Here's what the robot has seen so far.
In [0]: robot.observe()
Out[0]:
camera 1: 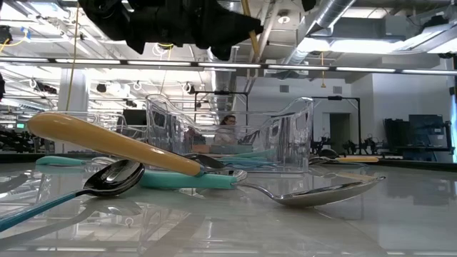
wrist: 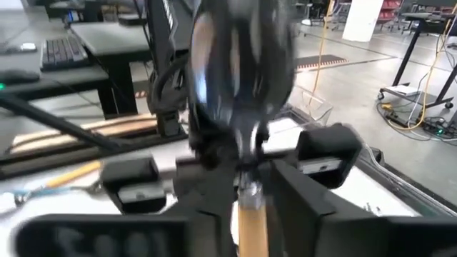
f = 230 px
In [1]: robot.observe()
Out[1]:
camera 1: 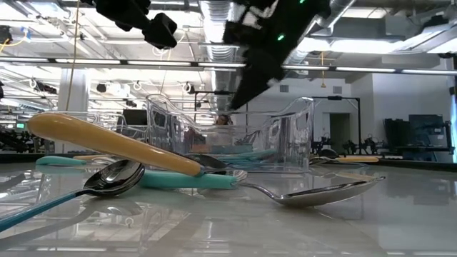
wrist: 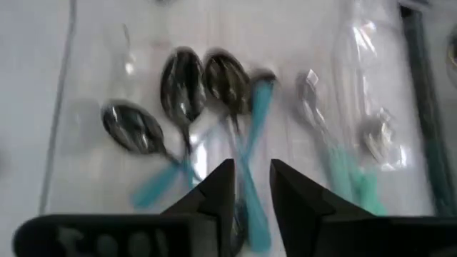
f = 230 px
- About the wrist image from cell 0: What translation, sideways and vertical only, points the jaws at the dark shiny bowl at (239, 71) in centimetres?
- Correction is 0.7cm to the left and 4.4cm up.
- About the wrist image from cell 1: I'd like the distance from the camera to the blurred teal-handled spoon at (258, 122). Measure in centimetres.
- Maybe 24.1cm.
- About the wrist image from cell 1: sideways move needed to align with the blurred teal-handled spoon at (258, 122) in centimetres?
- For the blurred teal-handled spoon at (258, 122): 1.7cm to the right.
